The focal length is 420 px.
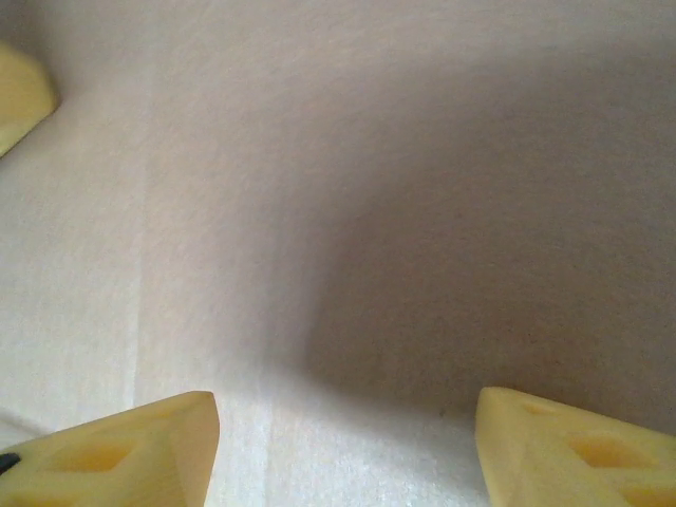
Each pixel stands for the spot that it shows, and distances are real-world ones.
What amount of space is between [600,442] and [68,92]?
0.590 ft

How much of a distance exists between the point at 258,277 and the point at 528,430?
7.6 centimetres

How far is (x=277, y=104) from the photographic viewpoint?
0.11 meters

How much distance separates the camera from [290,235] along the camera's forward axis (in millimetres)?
112

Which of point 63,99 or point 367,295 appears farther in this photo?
point 63,99

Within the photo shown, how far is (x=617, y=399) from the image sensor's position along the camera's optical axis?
0.277 feet

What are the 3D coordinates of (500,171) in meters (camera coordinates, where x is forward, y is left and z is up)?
(0.091, -0.036, 0.019)

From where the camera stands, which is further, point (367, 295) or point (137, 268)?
point (137, 268)

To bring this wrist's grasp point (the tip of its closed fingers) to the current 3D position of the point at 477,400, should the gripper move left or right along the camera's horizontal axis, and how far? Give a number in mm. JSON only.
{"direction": "right", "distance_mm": 30}

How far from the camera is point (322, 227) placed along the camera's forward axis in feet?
0.36

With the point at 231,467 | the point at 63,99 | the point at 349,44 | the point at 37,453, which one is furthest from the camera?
the point at 63,99

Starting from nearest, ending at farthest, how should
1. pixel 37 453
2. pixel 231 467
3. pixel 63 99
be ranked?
pixel 37 453
pixel 231 467
pixel 63 99

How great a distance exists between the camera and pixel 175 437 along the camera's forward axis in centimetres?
7.3

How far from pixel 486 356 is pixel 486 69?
64 mm

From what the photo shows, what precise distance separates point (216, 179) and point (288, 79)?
0.114 ft

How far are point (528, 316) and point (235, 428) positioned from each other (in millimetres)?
87

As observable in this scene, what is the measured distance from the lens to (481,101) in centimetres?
9.2

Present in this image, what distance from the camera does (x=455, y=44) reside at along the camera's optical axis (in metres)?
0.09

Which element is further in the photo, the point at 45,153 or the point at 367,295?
the point at 45,153

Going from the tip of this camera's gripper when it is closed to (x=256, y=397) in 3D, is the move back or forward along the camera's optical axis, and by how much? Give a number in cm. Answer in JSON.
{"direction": "forward", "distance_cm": 2.6}

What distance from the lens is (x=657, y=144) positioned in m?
0.08

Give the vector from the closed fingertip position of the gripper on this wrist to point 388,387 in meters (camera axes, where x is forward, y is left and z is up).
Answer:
(0.011, -0.010, 0.002)

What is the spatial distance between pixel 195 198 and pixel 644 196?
0.365ft

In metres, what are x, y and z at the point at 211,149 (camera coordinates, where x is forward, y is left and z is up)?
(0.121, 0.037, 0.032)

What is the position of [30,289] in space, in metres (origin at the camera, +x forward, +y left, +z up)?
(0.157, 0.117, -0.012)

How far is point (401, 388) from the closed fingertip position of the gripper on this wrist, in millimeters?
17

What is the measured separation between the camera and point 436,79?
0.312 feet
